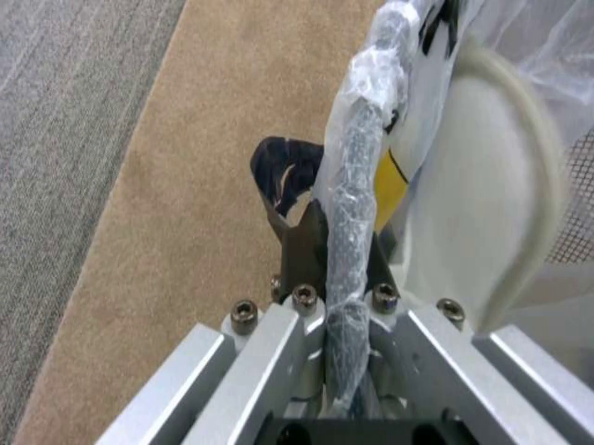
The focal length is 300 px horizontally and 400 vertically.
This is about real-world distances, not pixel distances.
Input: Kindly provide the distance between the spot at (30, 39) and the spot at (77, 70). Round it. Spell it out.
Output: five inches
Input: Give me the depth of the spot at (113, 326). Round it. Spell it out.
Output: sixteen inches
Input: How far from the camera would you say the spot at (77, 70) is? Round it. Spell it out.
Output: twenty-two inches
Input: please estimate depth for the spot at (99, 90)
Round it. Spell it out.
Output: twenty-one inches
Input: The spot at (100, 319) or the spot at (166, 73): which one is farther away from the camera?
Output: the spot at (166, 73)
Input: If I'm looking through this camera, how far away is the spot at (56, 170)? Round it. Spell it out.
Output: nineteen inches
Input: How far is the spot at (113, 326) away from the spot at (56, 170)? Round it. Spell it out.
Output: nine inches
